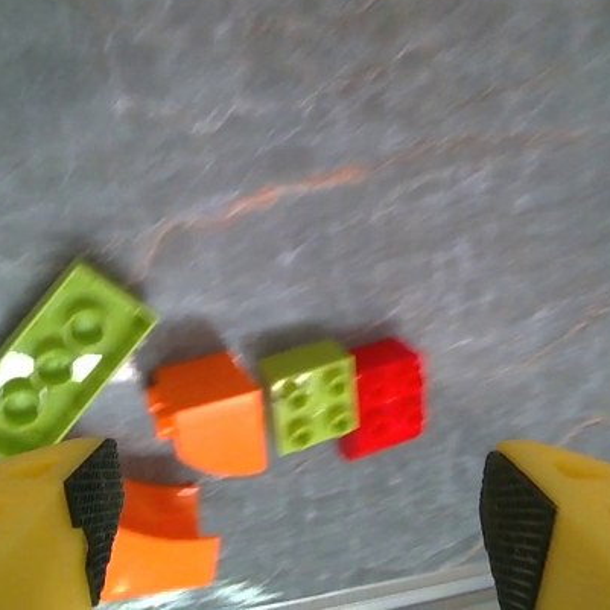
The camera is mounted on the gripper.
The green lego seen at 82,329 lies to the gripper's left.
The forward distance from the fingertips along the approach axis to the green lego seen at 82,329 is 9 cm.
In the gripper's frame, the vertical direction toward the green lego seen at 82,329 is down.
